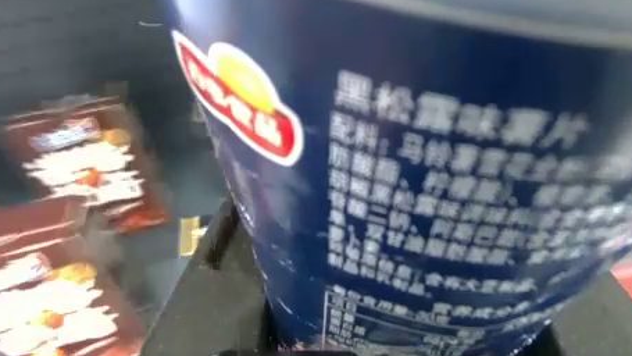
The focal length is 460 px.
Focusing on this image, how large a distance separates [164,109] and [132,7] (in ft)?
0.387

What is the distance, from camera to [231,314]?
81 mm

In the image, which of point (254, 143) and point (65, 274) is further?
point (65, 274)

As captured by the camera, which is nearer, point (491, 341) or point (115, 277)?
point (491, 341)

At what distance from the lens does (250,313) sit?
0.081m

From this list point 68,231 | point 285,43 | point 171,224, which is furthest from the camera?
point 171,224

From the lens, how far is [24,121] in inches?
14.29

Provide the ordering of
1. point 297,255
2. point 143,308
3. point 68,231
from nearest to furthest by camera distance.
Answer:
point 297,255 → point 68,231 → point 143,308

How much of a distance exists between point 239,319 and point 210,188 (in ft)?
1.407

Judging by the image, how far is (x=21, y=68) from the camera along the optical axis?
45.1 cm

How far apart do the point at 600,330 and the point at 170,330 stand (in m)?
0.072

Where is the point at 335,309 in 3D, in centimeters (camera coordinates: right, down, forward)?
(0.3, 1.9, 6.6)

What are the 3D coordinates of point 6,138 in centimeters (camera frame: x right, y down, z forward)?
(-24.7, -3.2, 36.9)

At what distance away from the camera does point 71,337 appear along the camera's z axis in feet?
1.067

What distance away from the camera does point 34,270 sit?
0.892ft

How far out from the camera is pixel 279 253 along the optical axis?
0.063 meters

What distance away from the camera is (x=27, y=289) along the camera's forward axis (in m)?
0.282

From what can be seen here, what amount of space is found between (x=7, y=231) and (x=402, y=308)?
289 mm

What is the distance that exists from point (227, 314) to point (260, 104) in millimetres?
49

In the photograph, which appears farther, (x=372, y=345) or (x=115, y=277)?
(x=115, y=277)

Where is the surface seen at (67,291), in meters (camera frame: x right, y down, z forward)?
(-0.155, 0.070, 0.291)

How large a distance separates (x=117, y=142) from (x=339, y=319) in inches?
14.29

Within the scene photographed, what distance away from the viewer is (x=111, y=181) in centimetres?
41.0
